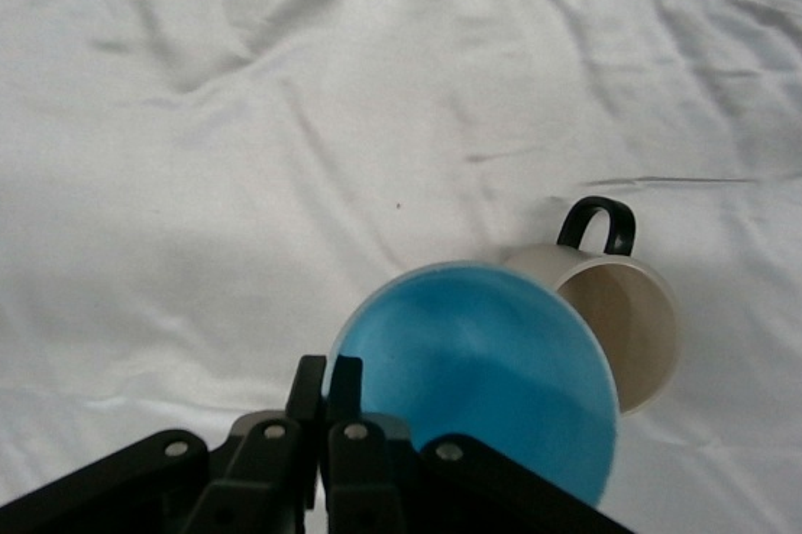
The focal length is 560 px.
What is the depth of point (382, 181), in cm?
37.8
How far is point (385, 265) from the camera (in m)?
0.381
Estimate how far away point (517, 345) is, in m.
0.181
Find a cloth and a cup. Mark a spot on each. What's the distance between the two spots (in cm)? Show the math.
Cloth: at (207, 100), depth: about 36.1 cm
Cup: at (623, 298), depth: about 34.2 cm
Offset across the image: about 28.7 cm
Depth offset = 36.1 - 34.2 = 1.9 cm
Straight-line distance = sqrt(offset across the image^2 + depth offset^2) = sqrt(28.7^2 + 1.9^2) = 28.8 cm
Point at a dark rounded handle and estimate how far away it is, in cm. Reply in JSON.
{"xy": [618, 243], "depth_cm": 34.2}
